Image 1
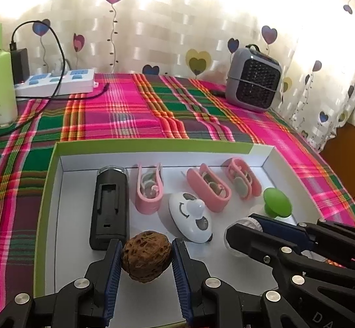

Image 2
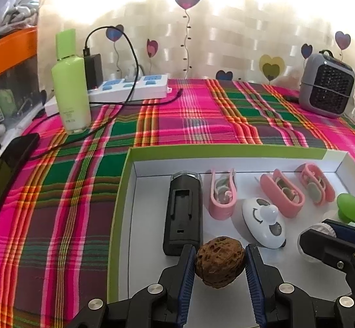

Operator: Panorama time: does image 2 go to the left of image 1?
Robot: Yes
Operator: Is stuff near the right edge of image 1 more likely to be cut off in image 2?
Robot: Yes
